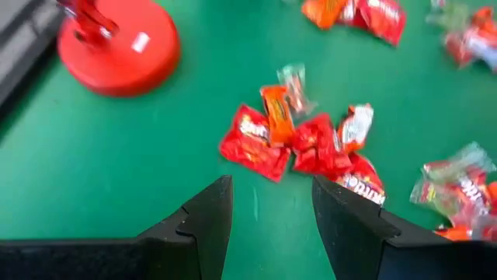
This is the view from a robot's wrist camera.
Input: how much to nudge the hand left or right for the red candy bag at (245, 148)
In cm, please.
Output: 1.7 cm to the left
Input: In gripper-forward terms, how far away is the red candy bag at (245, 148) from the tips? In cm, please.
Output: approx. 18.7 cm
